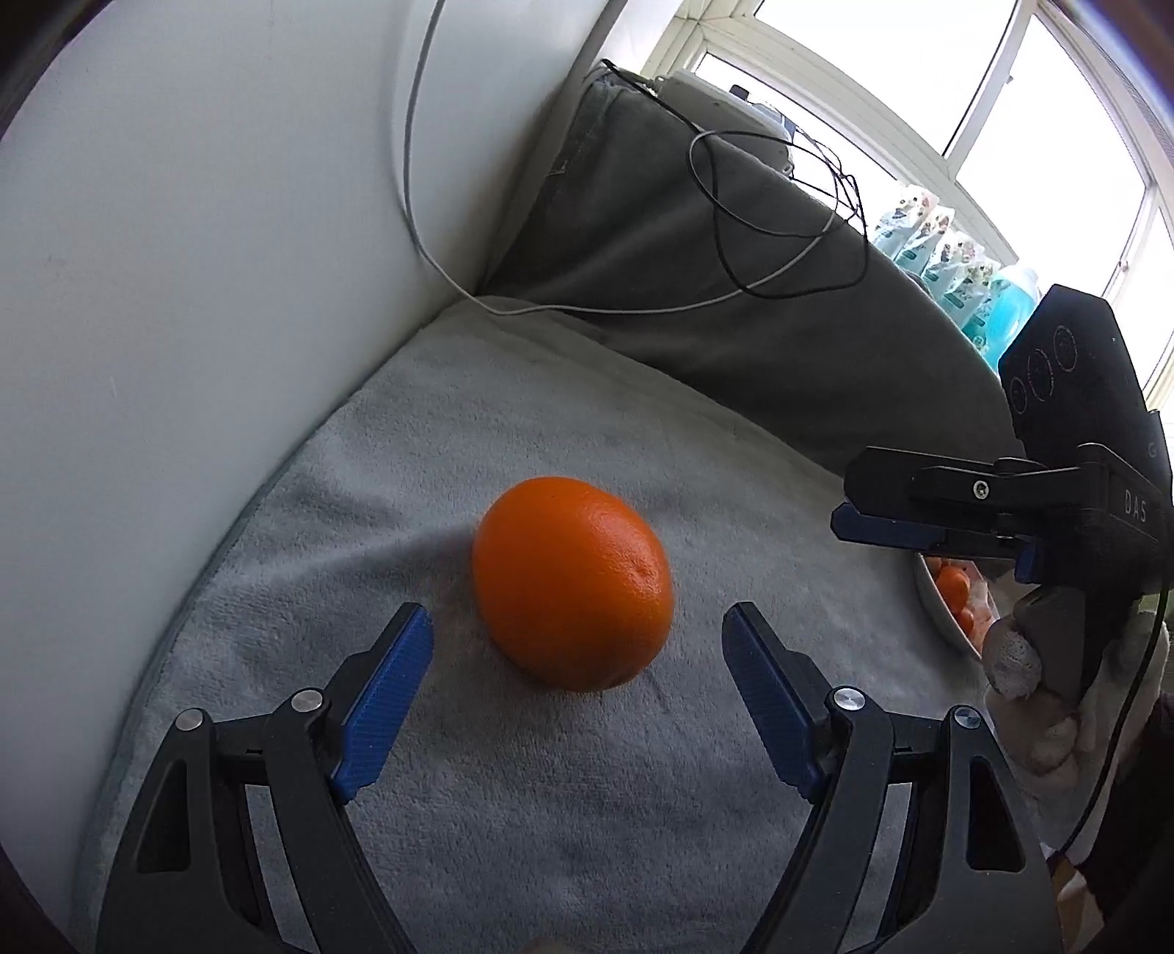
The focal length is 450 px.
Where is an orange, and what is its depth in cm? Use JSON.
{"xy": [572, 581], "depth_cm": 13.9}
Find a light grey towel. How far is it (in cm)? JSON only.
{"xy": [633, 816], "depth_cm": 12.5}
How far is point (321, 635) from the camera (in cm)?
12.8
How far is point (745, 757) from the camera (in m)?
0.157
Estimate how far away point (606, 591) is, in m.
0.140
